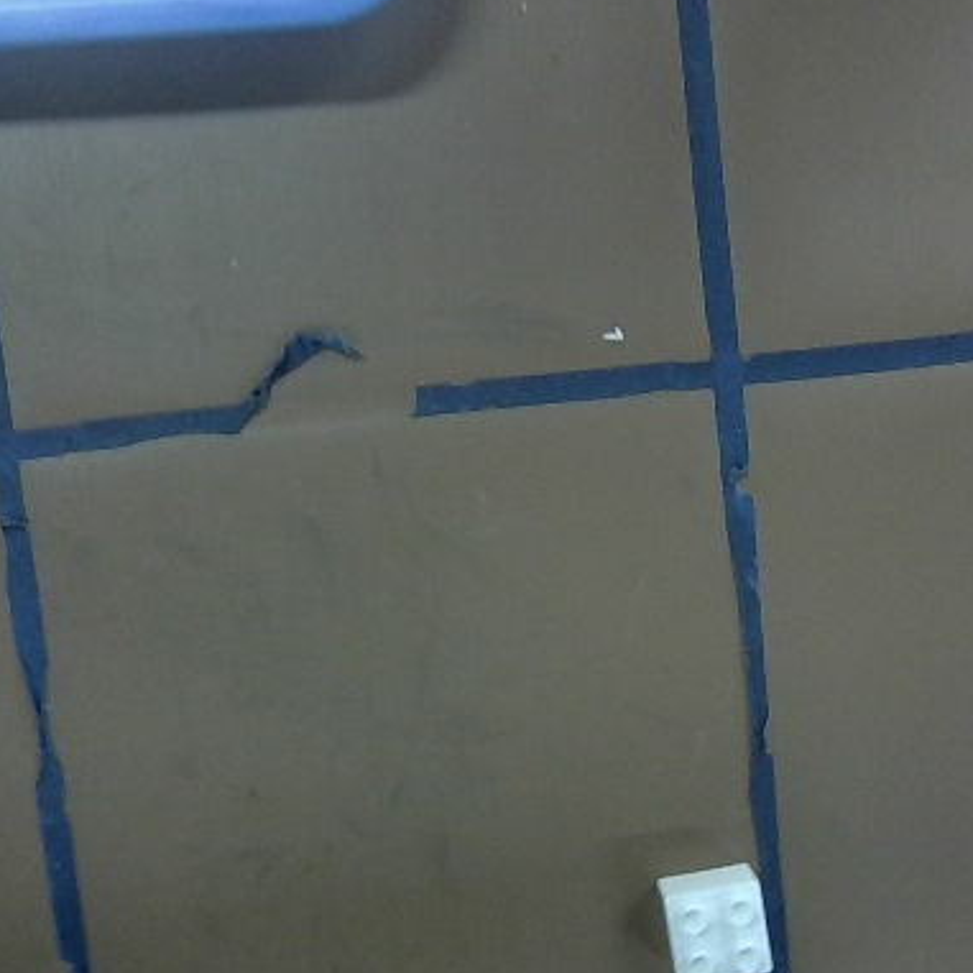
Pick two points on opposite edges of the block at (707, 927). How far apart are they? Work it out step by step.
True size ≈ 3.1 cm
Opposite edges: (671, 934), (764, 917)
Apparent size = √((764 - 671)² + (934 - 917)²) = 95 px
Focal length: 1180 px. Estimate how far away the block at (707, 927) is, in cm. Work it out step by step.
Distance = focal length × true size / apparent size = 1180 × 3.1 / 95 = 38.5 cm
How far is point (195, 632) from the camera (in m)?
0.390
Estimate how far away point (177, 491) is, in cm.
38.7
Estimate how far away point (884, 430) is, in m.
0.398
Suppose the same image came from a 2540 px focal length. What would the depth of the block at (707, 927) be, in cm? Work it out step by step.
Distance = focal length × true size / apparent size = 2540 × 3.1 / 95 = 82.9 cm
